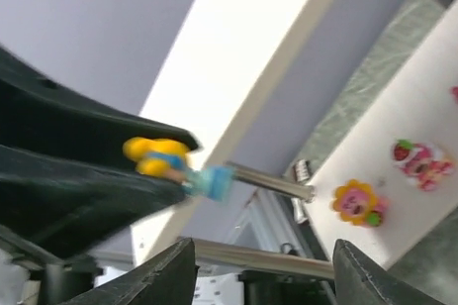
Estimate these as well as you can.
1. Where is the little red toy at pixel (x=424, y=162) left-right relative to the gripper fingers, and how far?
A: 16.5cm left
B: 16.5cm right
B
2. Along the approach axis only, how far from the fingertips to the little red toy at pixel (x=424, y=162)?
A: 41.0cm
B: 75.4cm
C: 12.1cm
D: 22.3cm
D
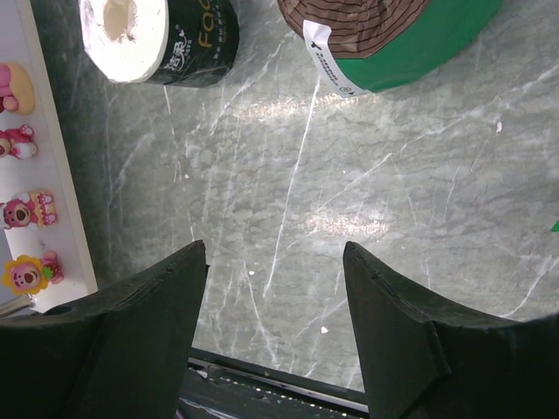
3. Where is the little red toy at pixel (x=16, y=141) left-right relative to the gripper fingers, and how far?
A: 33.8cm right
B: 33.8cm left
B
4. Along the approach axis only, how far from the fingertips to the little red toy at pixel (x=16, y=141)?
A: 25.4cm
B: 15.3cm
A
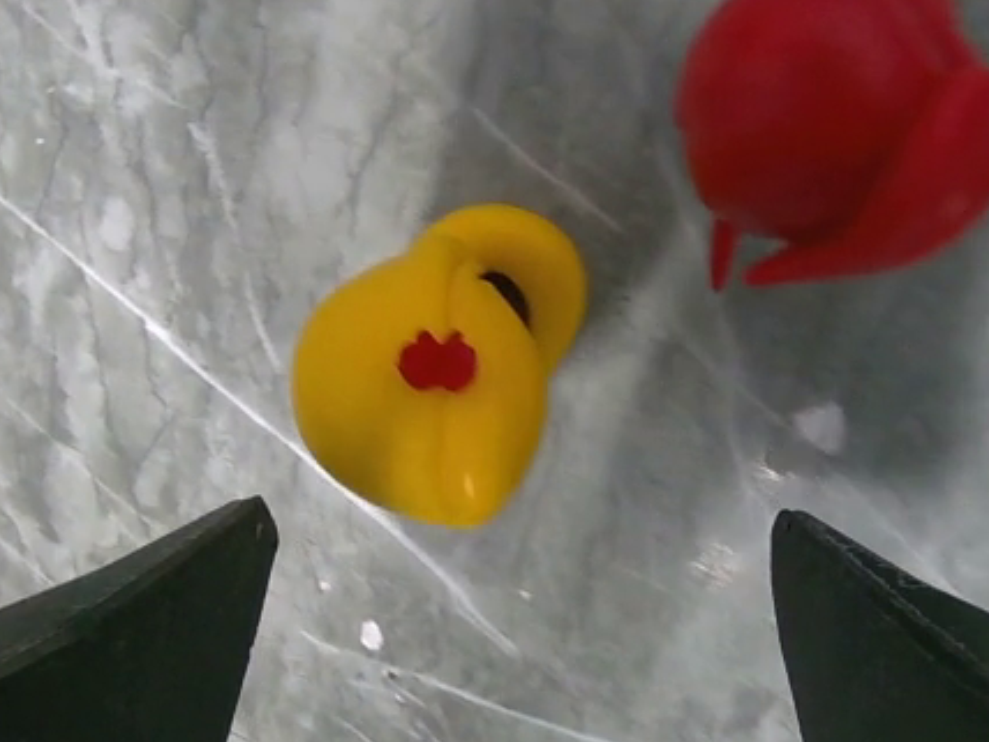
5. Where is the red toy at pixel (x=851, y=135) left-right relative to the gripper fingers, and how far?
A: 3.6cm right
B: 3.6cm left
A
